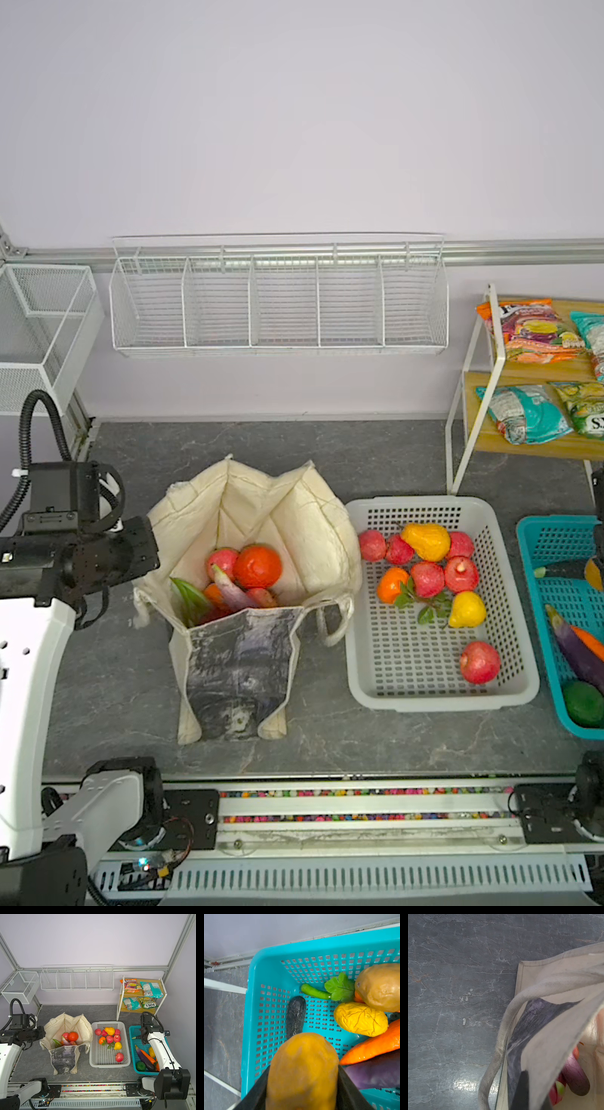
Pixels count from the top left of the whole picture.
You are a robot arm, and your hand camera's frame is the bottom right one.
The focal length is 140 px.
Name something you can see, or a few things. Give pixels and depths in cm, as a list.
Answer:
- purple eggplant (576, 1077): 26.2 cm

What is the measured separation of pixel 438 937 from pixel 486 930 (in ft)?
0.360

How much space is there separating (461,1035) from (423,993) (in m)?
0.115

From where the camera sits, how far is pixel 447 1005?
33.1cm

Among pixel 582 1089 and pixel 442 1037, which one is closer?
pixel 582 1089

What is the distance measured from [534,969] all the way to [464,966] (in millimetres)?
169

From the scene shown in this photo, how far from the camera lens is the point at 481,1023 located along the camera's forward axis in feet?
1.104

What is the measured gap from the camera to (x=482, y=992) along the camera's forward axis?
1.110 ft

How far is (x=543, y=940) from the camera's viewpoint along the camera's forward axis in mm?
356

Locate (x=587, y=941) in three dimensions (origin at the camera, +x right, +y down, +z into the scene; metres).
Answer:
(0.245, -0.196, 0.369)

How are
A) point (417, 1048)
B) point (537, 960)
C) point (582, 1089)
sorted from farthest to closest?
1. point (537, 960)
2. point (417, 1048)
3. point (582, 1089)

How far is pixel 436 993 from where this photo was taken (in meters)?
0.330

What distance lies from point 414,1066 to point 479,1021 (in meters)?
0.146

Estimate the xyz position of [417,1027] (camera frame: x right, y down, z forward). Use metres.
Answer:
(-0.180, 0.027, 0.325)

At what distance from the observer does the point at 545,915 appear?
1.178 ft

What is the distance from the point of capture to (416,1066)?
32.3 centimetres

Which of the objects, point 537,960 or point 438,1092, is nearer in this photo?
point 438,1092

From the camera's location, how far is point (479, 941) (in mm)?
341
